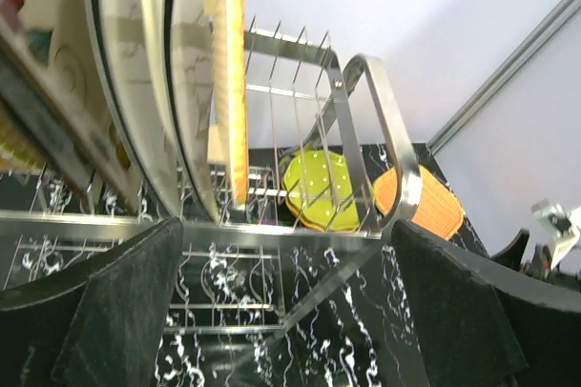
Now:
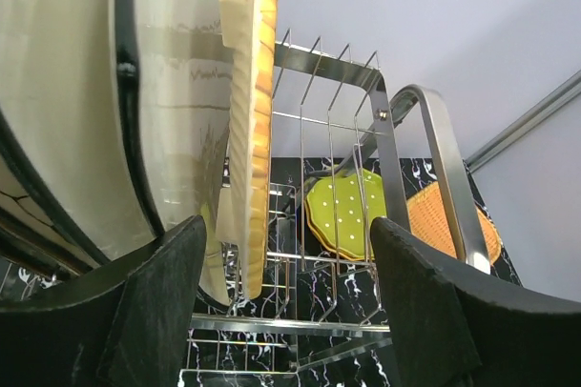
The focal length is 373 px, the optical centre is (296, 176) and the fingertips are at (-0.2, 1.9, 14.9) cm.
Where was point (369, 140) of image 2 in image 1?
[329, 111]
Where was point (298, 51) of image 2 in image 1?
[263, 37]
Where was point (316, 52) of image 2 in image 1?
[278, 36]
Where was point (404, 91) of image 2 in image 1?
[353, 61]
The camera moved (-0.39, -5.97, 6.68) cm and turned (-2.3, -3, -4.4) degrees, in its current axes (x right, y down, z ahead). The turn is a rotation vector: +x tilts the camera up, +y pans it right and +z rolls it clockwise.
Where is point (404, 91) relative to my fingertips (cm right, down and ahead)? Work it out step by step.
Match in image 1: (353, 61)
Lens distortion: small
Corrected for the turn = (353, 61) rotated by (2.3, 3, 4.4) degrees = (384, 49)
Disparity in y = 49 − 91 = -42 px
Pixels from centre = 49 − 176 = -127 px
Depth = (focal length × move down − pixels from centre × move ahead) / disparity = (373 × (-5.97) − (-127) × 6.68) / (-42) = (-2226.81 − (-848.36)) / (-42) = -1378.45 / (-42) = 32.8 cm
Right of the camera = (x − centre x) × depth / focal length = (404 − 296) × 32.8 / 373 = 9.5 cm
Down from the camera = (y − centre y) × depth / focal length = (91 − 176) × 32.8 / 373 = -7.5 cm
From the fingertips = (right, down, depth) − fingertips = (9.5, -7.5, 32.8) − (-0.2, 1.9, 14.9) = (9.7, -9.4, 17.9) cm
Would closing now pinch that exact spot? no
